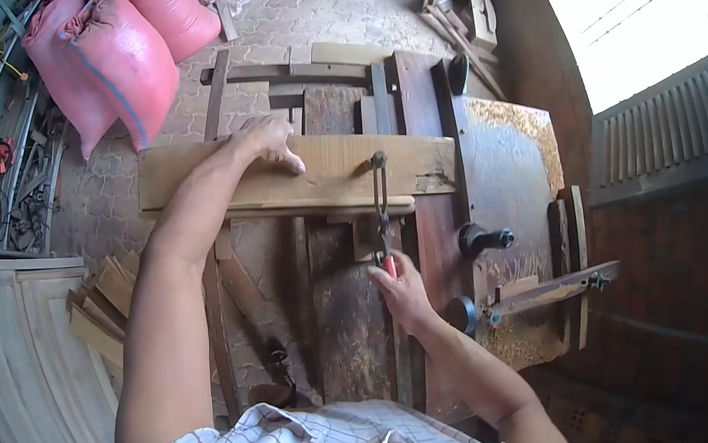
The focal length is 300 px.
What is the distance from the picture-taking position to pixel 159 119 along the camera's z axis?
1136mm

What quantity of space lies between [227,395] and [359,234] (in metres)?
0.463

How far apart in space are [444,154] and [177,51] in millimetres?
1445

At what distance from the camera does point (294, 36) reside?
1445 mm

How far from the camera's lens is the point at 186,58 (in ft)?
4.359

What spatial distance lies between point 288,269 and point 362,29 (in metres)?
1.442

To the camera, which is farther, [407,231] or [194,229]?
[407,231]

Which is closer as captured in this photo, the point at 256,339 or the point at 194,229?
the point at 194,229

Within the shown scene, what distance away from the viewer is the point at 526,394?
31.8 centimetres

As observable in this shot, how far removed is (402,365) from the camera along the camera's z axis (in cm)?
58.4

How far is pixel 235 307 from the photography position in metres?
1.243

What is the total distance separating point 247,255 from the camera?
127.3 centimetres

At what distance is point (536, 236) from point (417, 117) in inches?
17.95

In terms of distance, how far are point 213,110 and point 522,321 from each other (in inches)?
36.35

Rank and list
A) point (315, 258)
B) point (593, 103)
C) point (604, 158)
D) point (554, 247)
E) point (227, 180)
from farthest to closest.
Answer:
point (593, 103) → point (604, 158) → point (554, 247) → point (315, 258) → point (227, 180)

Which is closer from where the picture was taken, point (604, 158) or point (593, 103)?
point (604, 158)

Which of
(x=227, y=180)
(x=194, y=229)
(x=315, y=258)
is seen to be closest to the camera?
(x=194, y=229)

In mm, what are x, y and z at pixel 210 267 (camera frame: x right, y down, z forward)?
(-294, 97, 547)

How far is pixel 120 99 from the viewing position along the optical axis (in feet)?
3.202

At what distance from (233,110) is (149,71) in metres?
0.512

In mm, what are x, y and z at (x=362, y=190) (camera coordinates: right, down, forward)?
(16, -62, 585)

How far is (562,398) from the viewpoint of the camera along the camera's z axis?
901 mm

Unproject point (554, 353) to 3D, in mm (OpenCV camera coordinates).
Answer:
(577, 397, 647)
